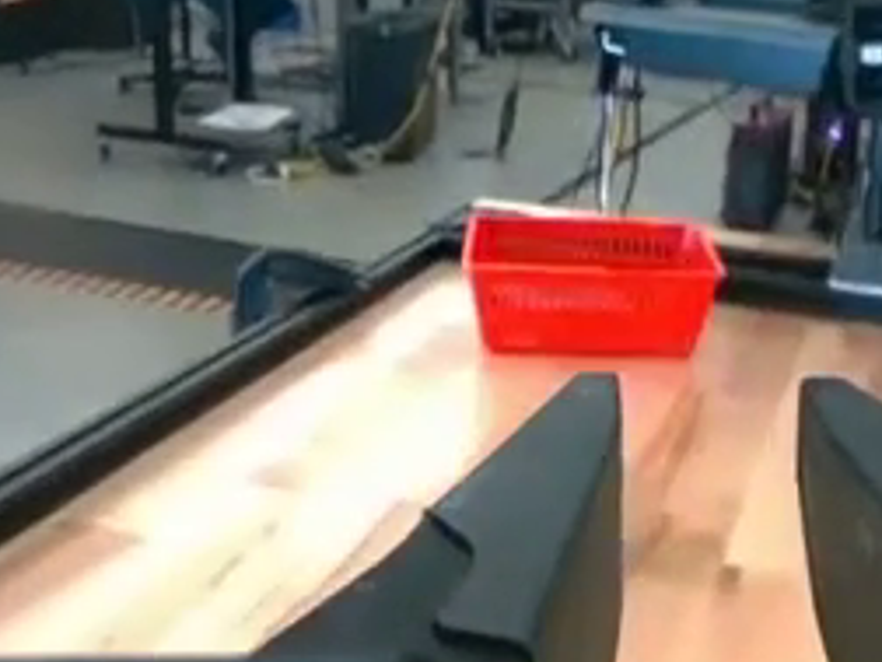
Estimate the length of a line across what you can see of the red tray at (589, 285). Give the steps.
Physical size ≈ 14.2 cm
Opposite edges: (469, 280), (714, 292)
Size in pixels = √((714 - 469)² + (292 - 280)²) = 245 px
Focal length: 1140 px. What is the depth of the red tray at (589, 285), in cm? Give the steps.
Depth = focal length · physical size / size in pixels = 1140 · 14.2 / 245 = 66.1 cm
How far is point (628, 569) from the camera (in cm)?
46.1
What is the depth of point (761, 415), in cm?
61.2
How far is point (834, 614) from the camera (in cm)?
9.5
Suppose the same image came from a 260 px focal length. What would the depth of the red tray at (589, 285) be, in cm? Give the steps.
Depth = focal length · physical size / size in pixels = 260 · 14.2 / 245 = 15.1 cm
